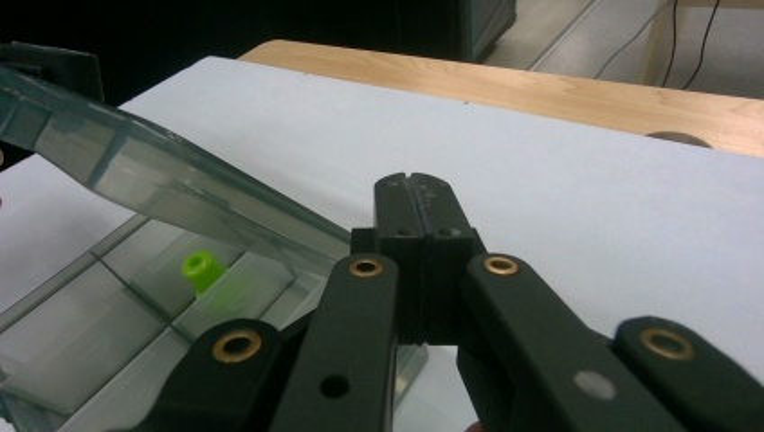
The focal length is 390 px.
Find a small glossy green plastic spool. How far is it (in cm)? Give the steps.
Pixel: (202, 270)
Endpoints: (188, 280), (214, 258)
Size in the image = √((214 − 188)² + (280 − 258)²) = 34 px
True size ≈ 1.7 cm
Distance from the camera = focal length × true size / size in the image = 390 × 1.7 / 34 = 19.5 cm
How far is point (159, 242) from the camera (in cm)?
25.4
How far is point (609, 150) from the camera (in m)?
0.262
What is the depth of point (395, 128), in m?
0.329
